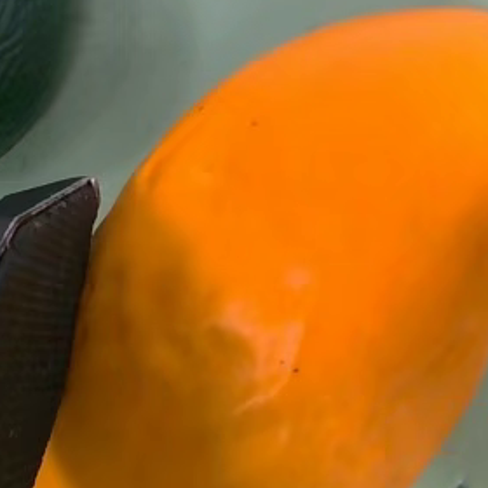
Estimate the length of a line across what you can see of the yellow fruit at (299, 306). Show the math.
Physical span ~ 5.3 cm
Edges: (103, 226), (477, 380)
Span in the image = sqrt((477 - 103)**2 + (380 - 226)**2) = 404 px
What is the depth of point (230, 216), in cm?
7.9
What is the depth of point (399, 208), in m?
0.08
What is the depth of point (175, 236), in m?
0.08
